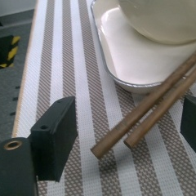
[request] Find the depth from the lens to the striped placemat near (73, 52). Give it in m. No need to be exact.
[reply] 0.19 m
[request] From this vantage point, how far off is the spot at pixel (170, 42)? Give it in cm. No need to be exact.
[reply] 15 cm
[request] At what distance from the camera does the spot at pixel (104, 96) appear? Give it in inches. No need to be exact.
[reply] 6 in
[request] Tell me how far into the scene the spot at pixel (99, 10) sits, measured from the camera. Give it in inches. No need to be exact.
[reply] 8 in
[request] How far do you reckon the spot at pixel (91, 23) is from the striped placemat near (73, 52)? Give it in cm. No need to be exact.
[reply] 5 cm
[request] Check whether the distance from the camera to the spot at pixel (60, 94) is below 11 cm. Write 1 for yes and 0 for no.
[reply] 0
